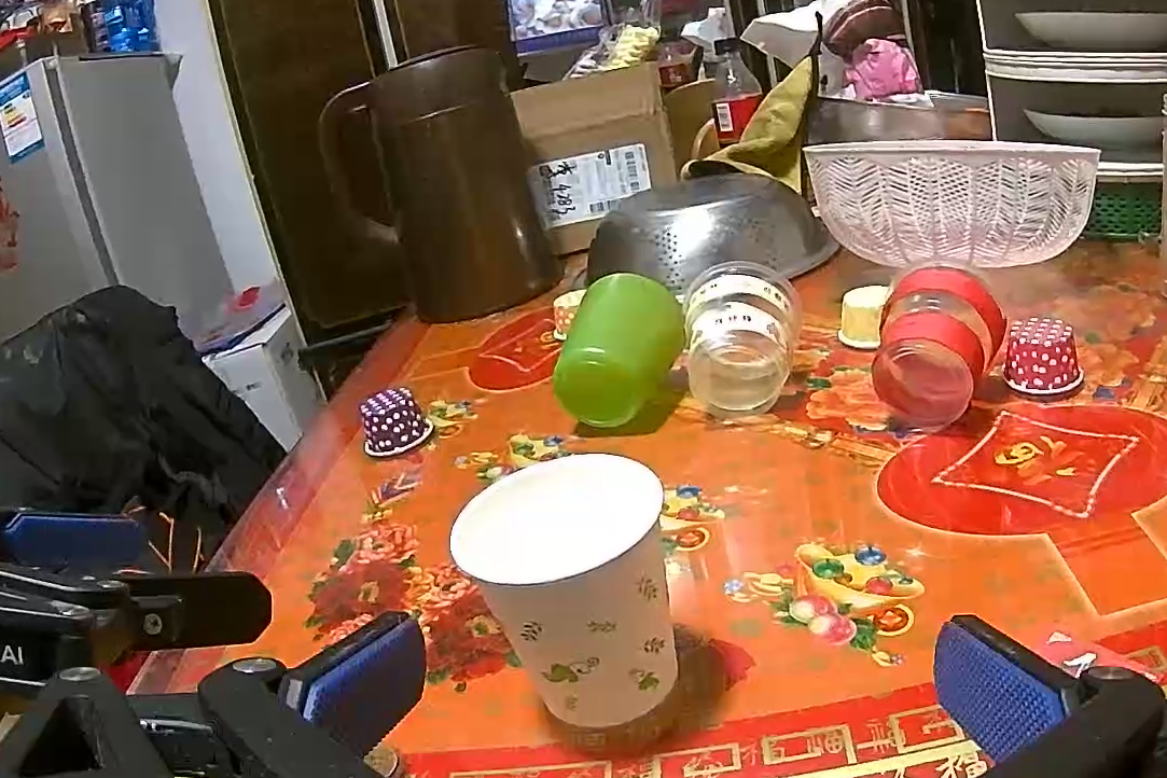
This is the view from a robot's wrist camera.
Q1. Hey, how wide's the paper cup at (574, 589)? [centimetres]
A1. 6 centimetres

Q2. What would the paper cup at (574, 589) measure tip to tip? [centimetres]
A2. 9 centimetres

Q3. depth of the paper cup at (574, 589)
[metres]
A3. 0.22 metres

